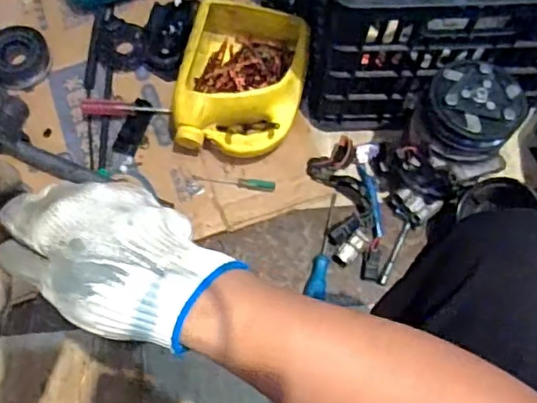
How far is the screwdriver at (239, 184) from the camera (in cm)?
84.7
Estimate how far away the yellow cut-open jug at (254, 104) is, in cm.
85.3
